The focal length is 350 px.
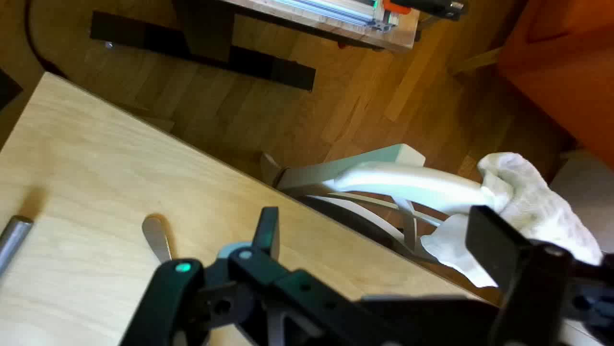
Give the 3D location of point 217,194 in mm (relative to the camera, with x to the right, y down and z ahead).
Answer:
(-119, 26, 456)

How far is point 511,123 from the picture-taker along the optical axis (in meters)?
1.47

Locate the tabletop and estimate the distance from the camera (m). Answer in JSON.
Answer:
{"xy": [111, 158], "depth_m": 0.421}

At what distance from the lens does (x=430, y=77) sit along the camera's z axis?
4.467 ft

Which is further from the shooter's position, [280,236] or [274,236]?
[280,236]

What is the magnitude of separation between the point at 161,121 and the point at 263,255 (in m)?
1.15

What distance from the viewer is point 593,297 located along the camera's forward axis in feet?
0.37

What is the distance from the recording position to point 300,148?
127.4cm

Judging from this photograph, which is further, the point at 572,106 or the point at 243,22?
the point at 243,22

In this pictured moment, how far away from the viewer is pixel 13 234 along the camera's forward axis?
0.39 m

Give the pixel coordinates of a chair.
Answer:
[407,184]

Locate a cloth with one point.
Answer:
(542, 212)

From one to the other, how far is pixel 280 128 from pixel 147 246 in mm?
855

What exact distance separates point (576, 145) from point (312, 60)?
1.23 meters

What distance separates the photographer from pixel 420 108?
4.480 ft

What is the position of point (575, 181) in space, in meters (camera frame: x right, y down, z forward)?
(1.068, 0.027, 1.412)

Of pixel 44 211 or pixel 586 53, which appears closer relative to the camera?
pixel 44 211

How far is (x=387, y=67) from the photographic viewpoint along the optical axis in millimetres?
1319

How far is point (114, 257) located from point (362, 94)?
3.462ft

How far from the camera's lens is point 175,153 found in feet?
1.44
